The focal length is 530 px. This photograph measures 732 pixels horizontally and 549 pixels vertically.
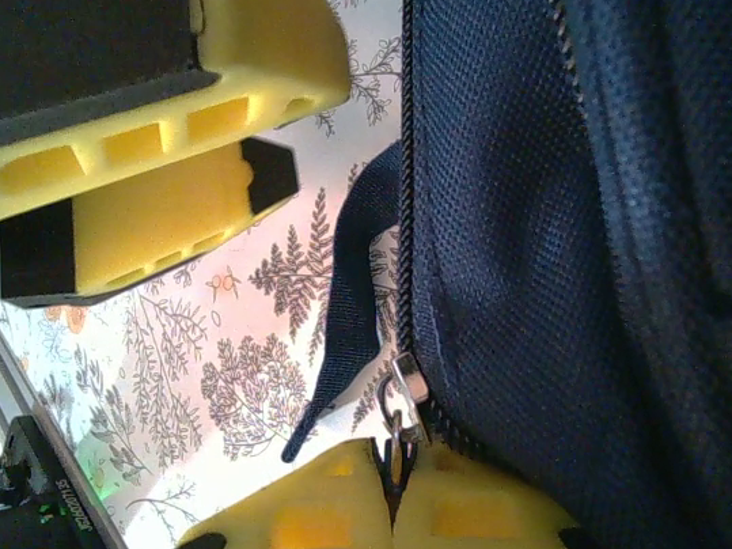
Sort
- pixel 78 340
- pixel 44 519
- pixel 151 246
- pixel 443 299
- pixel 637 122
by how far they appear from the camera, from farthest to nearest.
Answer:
pixel 78 340 → pixel 44 519 → pixel 151 246 → pixel 443 299 → pixel 637 122

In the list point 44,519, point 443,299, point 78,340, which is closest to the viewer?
point 443,299

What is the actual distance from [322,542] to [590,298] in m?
0.04

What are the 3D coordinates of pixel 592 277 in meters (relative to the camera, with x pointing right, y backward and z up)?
(0.026, -0.060, 0.000)

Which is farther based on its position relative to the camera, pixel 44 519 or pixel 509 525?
pixel 44 519

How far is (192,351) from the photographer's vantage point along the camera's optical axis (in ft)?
0.83

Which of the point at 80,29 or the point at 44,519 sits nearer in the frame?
the point at 80,29

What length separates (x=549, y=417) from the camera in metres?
0.07

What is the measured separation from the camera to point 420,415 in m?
0.08

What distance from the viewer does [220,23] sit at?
6.2cm

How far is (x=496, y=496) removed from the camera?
7.1 centimetres

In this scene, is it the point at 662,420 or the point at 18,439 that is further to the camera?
the point at 18,439

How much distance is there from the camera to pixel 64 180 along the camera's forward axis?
7.0 cm

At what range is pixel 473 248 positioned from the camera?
0.07m

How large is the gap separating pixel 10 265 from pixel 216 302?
0.12 m

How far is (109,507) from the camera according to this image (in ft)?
0.95

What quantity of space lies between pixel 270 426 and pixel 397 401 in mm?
64

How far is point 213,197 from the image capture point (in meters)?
0.14

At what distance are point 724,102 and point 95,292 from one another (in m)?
0.13

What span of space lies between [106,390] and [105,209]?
0.683 ft

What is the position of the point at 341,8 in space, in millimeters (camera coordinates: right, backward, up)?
(-10, -211, 107)

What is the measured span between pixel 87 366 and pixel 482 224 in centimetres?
31.7

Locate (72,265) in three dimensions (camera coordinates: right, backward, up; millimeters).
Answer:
(-70, -129, 2)
